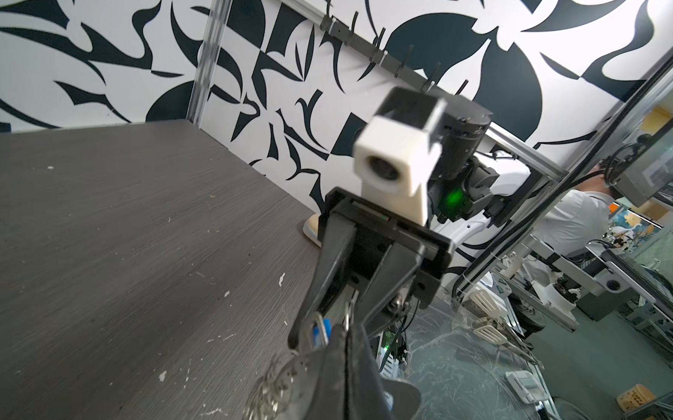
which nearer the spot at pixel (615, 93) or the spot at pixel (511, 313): the spot at pixel (615, 93)
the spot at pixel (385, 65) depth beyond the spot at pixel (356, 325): 529 millimeters
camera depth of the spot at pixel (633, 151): 417 millimeters
